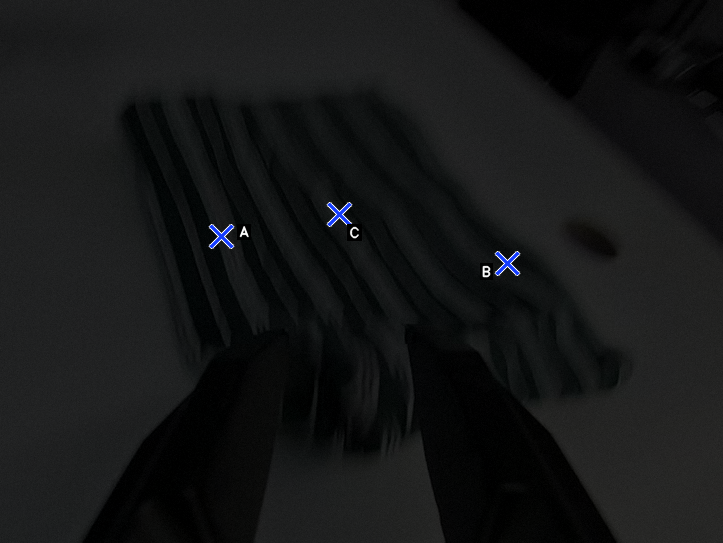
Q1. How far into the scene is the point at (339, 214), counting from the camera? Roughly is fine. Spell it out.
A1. twenty-two centimetres

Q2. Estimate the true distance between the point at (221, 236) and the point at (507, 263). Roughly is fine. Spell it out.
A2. seventeen centimetres

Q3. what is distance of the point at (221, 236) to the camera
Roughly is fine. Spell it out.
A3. nineteen centimetres

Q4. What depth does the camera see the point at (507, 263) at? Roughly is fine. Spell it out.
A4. twenty-two centimetres

